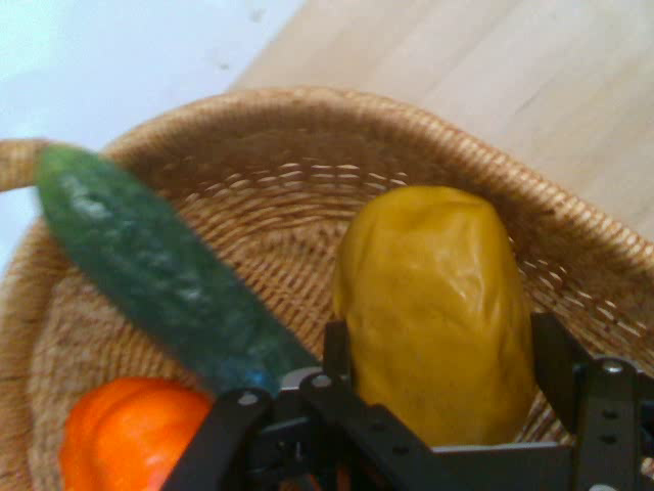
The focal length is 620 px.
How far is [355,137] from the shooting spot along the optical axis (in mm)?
233

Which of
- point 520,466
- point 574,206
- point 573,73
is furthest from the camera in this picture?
point 573,73

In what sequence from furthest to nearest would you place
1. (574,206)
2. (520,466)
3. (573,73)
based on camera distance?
(573,73)
(574,206)
(520,466)

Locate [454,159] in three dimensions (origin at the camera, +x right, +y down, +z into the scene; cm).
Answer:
(4.3, -2.9, 20.9)

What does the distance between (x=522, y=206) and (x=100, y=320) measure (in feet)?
0.605

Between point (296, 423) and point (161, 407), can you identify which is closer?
point (296, 423)

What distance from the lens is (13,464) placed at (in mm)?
254

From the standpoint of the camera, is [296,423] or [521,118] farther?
[521,118]

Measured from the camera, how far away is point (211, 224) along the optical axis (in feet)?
0.901

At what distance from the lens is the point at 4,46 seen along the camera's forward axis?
325mm

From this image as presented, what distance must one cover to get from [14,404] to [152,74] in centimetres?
16.2

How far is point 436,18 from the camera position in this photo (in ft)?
0.868

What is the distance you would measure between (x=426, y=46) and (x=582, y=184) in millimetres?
87

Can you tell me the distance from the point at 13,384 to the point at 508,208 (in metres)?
0.209

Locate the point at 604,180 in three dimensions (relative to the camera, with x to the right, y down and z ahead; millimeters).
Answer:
(110, -25, 247)

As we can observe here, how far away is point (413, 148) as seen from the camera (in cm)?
22.0

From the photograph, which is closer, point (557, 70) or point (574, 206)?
point (574, 206)

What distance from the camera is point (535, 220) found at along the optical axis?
0.679 feet

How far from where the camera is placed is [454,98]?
263 mm

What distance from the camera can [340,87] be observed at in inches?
10.88

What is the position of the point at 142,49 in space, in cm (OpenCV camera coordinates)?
(-9.0, -9.5, 30.4)

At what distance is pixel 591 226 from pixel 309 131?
0.106 m

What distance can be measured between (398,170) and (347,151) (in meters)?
0.021
